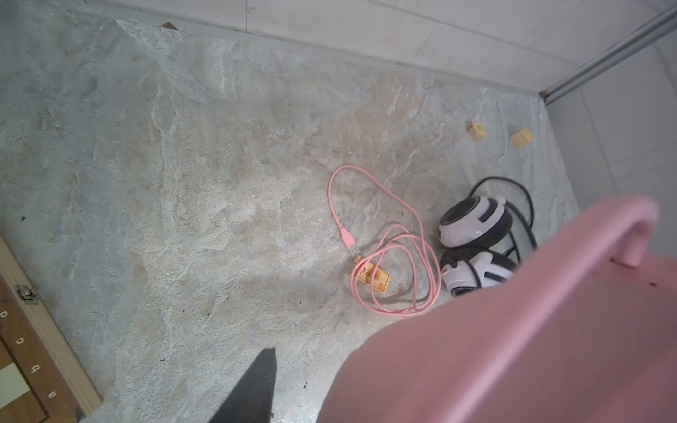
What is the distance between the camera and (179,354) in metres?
0.261

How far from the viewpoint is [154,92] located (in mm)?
310

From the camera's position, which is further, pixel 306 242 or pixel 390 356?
pixel 306 242

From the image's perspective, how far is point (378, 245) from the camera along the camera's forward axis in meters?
0.369

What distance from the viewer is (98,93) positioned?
0.289m

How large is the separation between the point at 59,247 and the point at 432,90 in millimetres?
624

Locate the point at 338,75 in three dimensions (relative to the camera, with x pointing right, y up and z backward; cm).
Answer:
(2.0, 24.7, -41.7)

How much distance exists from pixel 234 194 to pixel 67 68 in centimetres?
23.7

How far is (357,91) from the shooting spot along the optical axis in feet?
1.387

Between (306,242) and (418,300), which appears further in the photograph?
(418,300)

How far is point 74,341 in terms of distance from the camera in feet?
0.773

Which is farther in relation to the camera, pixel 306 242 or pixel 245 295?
pixel 306 242

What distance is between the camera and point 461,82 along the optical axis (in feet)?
1.728

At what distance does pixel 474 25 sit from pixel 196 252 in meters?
0.604

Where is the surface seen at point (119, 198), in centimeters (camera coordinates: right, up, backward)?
(-24.0, 3.0, -27.3)

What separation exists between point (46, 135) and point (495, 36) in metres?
0.732

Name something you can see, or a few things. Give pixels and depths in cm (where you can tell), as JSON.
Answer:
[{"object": "white-and-black headphones", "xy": [472, 224], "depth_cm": 33.8}, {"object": "band", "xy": [424, 243]}, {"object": "pink cable", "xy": [396, 256]}]

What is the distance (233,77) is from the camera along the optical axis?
0.352 meters
